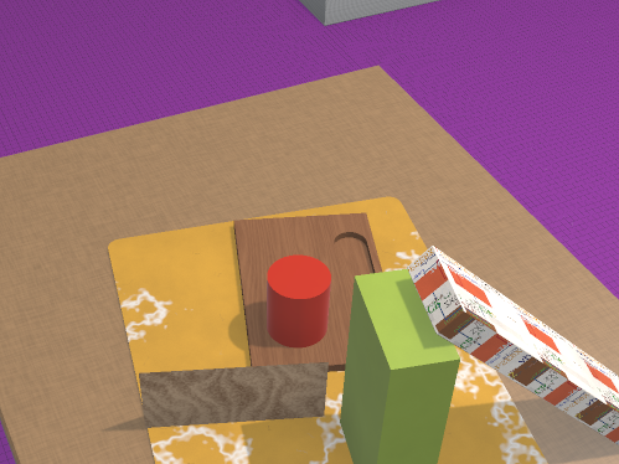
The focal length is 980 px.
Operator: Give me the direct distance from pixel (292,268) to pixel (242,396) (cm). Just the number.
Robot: 11.0
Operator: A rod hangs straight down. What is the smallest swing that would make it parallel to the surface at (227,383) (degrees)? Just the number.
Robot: 0
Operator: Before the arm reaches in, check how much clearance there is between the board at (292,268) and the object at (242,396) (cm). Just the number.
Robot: 2.8
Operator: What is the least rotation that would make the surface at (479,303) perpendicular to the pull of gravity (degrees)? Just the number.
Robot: 43
